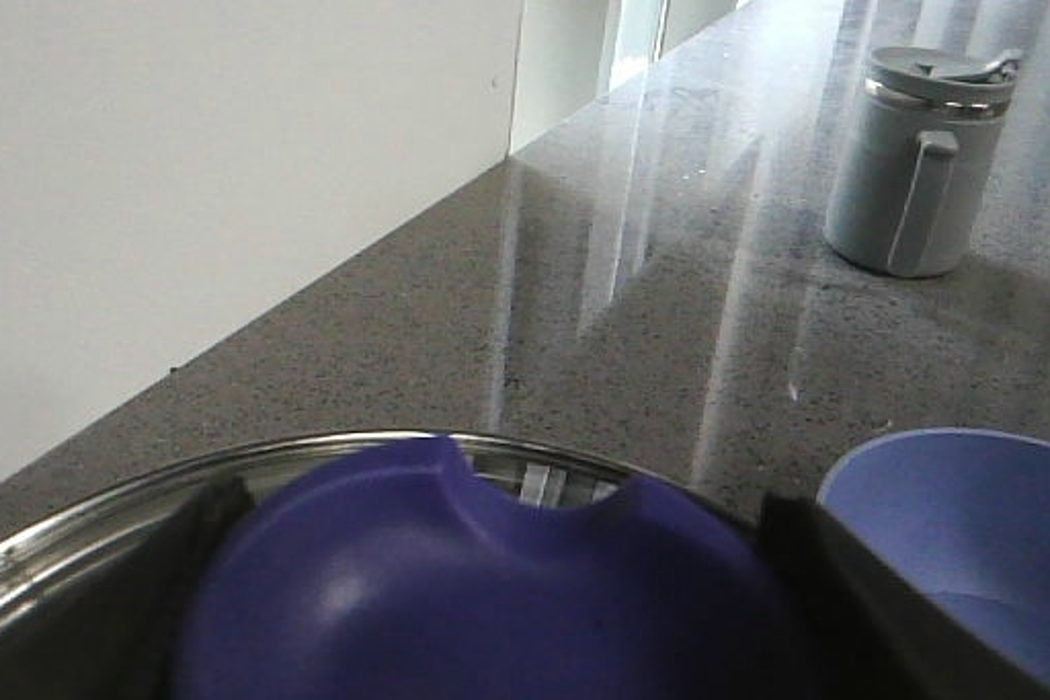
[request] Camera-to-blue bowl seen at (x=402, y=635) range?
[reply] 0.090 metres.
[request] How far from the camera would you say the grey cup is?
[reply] 0.578 metres.
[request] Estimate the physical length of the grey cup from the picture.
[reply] 0.137 metres.
